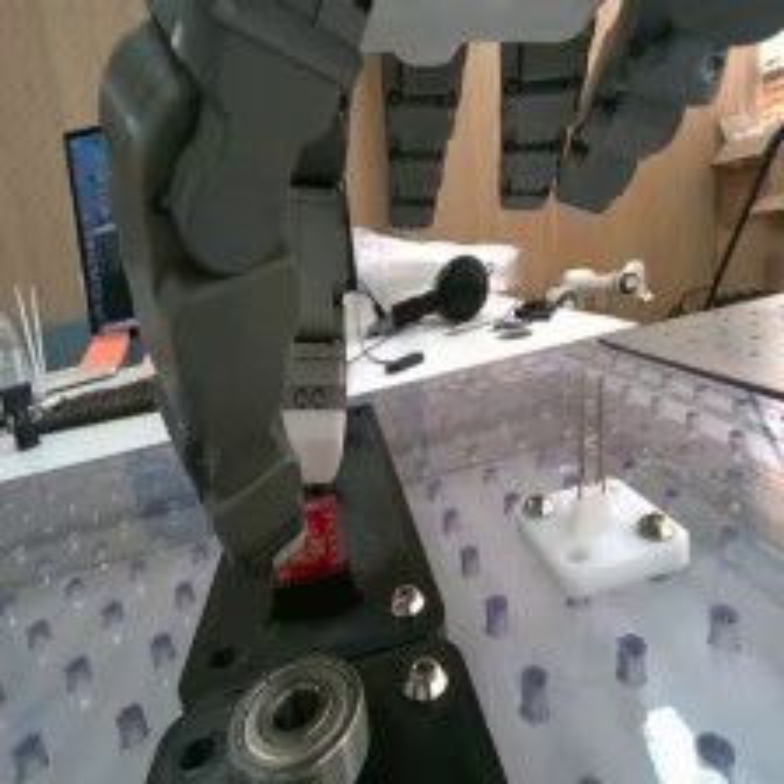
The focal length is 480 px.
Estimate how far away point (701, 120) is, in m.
2.752
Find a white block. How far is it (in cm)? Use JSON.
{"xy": [593, 544], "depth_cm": 14.1}
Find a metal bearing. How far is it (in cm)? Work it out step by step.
Pixel: (306, 722)
Edge pixels: (232, 721), (365, 721)
Size in pixels = 365 - 232 = 133 px
True size ~ 2.3 cm
Depth = focal length * true size / size in pixels = 480 * 2.3 / 133 = 8.3 cm
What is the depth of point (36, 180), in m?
2.401
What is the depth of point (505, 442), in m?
0.236
